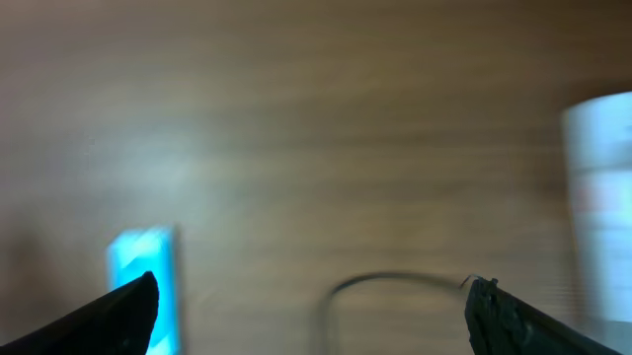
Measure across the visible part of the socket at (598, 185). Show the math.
True size ≈ 17.7 cm
Edge pixels: (598, 98), (598, 317)
Size in the image = 317 − 98 = 219 px
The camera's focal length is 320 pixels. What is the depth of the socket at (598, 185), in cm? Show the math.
Depth = focal length × true size / size in the image = 320 × 17.7 / 219 = 25.9 cm
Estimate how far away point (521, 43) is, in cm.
29.3
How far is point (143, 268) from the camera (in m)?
0.334
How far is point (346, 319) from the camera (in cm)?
29.8
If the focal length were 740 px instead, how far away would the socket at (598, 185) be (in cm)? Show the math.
Depth = focal length × true size / size in the image = 740 × 17.7 / 219 = 59.8 cm
